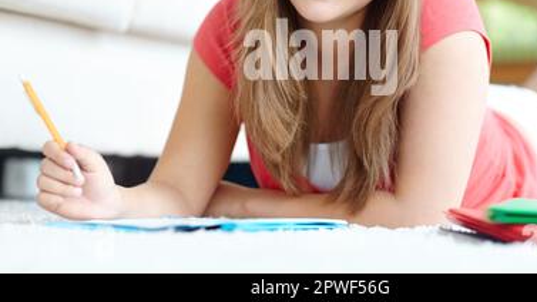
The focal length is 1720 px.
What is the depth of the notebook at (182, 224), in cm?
176.0
